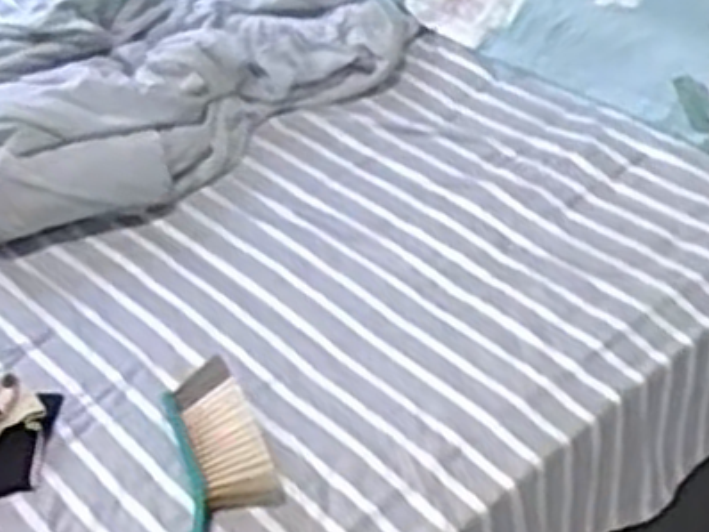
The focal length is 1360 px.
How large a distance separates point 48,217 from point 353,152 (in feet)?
1.38

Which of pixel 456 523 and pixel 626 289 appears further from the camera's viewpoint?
pixel 626 289

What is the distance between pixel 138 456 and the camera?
1489mm

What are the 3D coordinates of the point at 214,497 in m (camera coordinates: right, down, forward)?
(-0.143, 0.237, 1.412)

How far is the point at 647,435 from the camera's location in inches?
61.71

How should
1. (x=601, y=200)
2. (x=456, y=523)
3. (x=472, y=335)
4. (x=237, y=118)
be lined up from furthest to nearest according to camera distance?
1. (x=237, y=118)
2. (x=601, y=200)
3. (x=472, y=335)
4. (x=456, y=523)

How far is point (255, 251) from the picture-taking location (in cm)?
175.4

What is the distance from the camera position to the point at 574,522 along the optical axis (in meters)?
1.52

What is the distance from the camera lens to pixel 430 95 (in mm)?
2023

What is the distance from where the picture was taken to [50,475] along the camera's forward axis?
1.48 metres

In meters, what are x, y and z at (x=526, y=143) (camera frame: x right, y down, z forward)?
(0.239, -0.171, 1.888)

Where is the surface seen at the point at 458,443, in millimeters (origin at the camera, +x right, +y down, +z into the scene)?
(110, 187, 1449)

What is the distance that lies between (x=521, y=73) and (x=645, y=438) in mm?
660

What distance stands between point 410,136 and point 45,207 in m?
0.51

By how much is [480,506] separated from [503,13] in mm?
912

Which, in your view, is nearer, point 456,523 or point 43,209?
point 456,523

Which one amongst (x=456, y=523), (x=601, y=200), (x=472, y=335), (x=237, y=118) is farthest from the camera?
(x=237, y=118)

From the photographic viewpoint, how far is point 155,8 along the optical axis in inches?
82.73

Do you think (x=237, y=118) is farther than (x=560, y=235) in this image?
Yes

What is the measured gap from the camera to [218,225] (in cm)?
183.9

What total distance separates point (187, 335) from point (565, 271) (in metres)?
0.47

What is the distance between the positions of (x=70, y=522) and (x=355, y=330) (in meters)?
0.39

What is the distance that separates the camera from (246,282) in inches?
67.67
